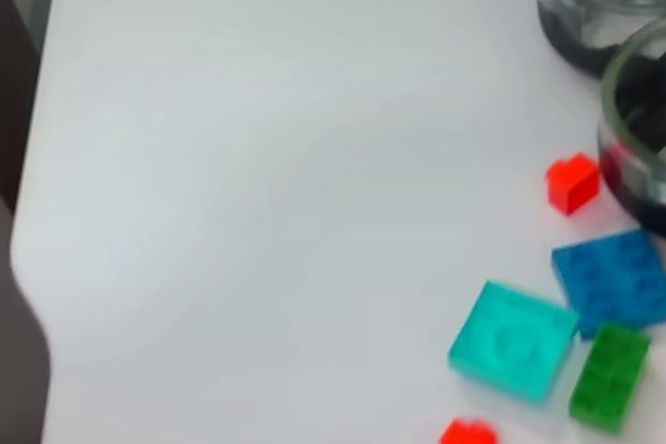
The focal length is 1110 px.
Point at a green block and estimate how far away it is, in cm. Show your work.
Position in the image: (609, 378)
Opposite edges: (592, 424), (627, 327)
Size in the image = √((627 - 592)² + (424 - 327)²) = 103 px
Actual size ≈ 3.3 cm
Depth = focal length × actual size / size in the image = 1110 × 3.3 / 103 = 35.6 cm
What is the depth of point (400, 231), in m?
0.403
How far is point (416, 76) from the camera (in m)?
0.449
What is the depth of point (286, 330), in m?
0.388
